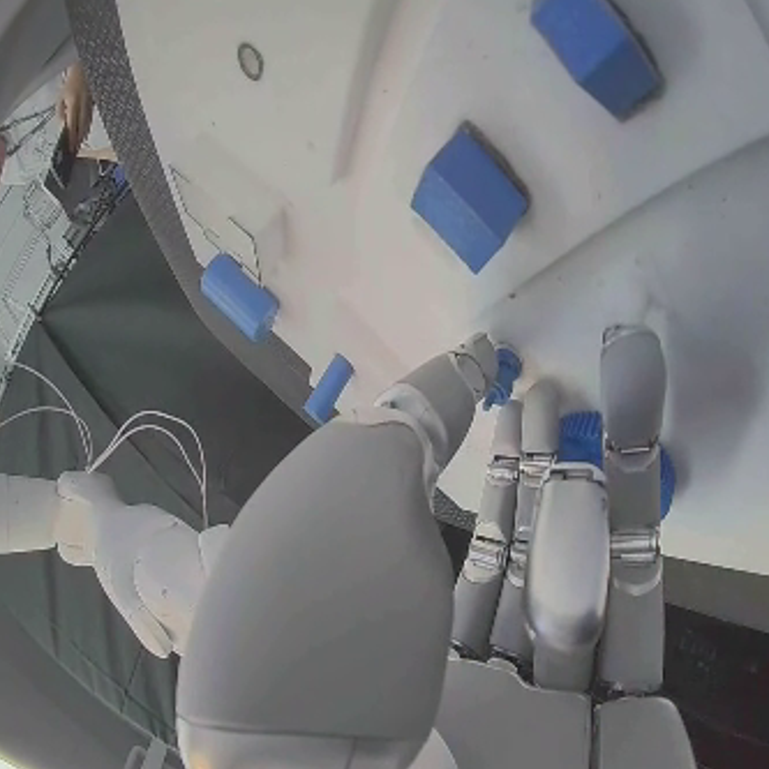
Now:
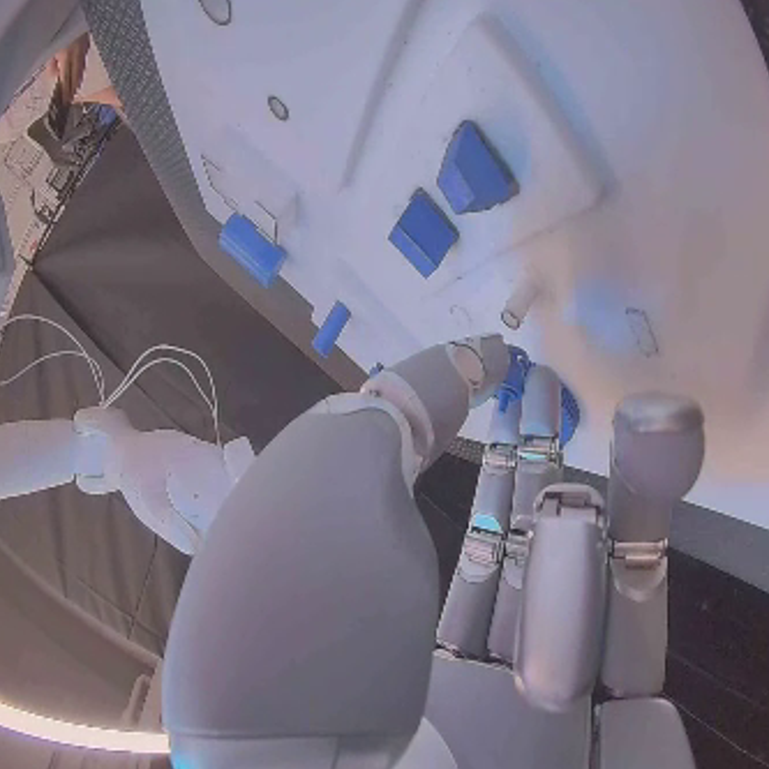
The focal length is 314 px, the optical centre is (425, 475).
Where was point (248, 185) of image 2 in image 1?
[220, 196]
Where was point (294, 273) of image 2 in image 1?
[288, 327]
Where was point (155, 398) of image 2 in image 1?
[154, 463]
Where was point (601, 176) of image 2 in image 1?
out of view
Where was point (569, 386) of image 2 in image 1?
[667, 441]
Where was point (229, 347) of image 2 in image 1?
[233, 418]
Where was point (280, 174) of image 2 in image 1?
[261, 181]
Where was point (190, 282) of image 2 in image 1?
[195, 350]
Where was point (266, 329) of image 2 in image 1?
[270, 400]
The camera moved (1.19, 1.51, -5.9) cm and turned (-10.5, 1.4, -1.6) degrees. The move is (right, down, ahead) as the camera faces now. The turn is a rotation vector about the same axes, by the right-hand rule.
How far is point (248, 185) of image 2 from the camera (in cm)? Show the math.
Match in image 1: (220, 196)
Lens distortion: too large to triangulate
Estimated depth ≈ 14.4 cm
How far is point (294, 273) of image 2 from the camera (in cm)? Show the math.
Match in image 1: (288, 327)
Lens distortion: too large to triangulate
Estimated depth ≈ 27.4 cm
